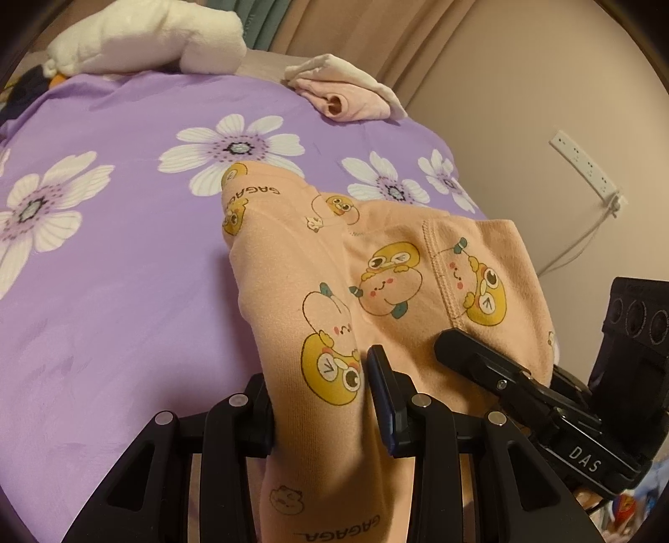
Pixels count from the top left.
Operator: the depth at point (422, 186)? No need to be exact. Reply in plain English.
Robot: Point (422, 186) sits about 54 cm away.
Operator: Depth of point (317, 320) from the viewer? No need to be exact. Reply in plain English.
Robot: About 9 cm from the camera.
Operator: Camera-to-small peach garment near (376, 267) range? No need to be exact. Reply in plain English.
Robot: About 14 cm.
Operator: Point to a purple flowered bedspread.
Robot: (126, 251)
